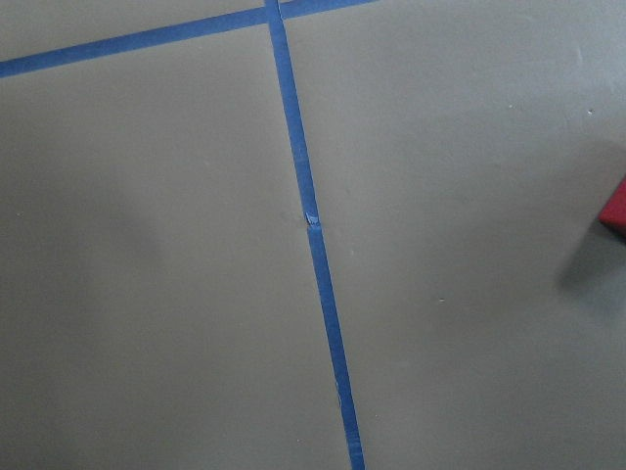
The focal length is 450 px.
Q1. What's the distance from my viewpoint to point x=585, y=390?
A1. 31.8 centimetres or so.

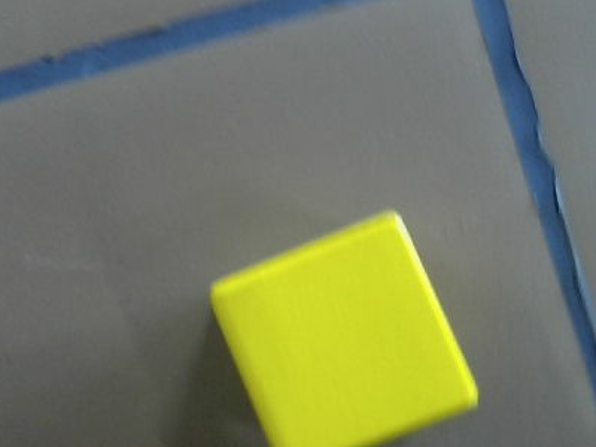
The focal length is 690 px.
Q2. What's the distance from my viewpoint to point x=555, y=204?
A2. 21.8 centimetres or so.

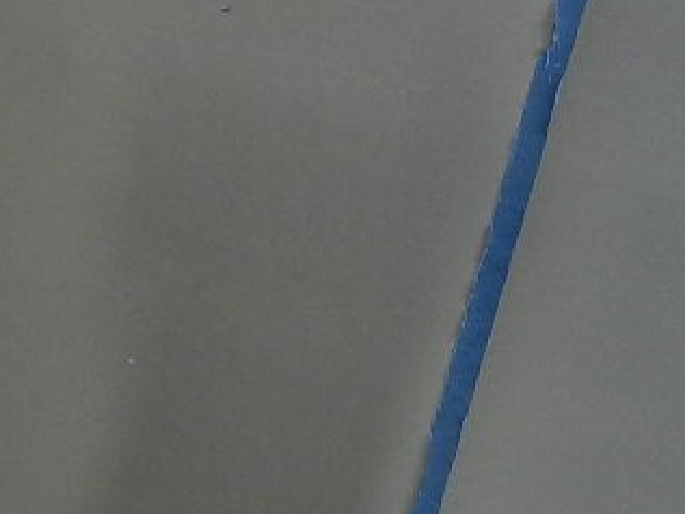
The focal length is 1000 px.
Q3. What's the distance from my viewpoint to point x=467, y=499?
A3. 33.7 centimetres or so.

